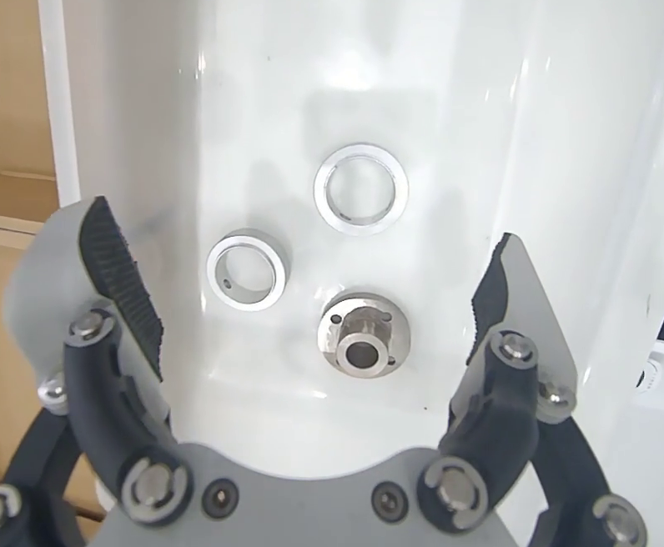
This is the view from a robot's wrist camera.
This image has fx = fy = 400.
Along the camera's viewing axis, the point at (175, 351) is 10 in out.
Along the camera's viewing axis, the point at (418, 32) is 7 in out.
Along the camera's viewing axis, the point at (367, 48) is 7 in out.
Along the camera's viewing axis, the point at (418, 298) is 10 in out.
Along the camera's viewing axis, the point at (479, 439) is 3 in out.
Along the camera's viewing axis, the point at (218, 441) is 10 in out.
